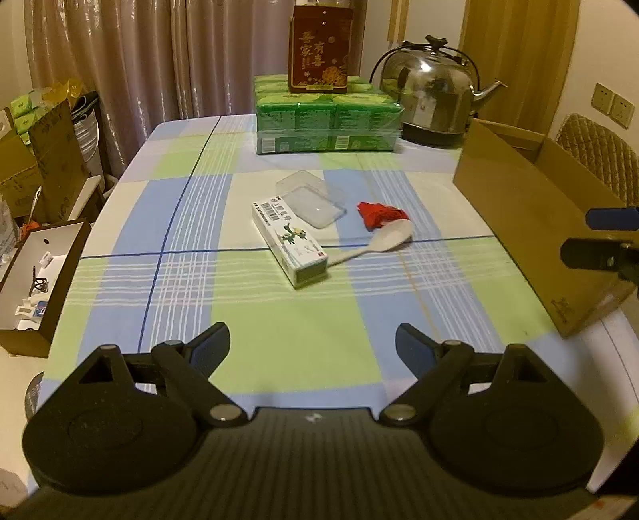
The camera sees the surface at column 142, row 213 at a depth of 375 mm.
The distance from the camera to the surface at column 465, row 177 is 449 mm.
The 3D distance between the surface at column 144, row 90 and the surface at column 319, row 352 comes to 1498 mm.
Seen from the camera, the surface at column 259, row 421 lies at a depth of 57 mm.
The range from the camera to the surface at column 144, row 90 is 1122 mm.
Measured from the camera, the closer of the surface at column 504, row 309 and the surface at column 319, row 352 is the surface at column 319, row 352.
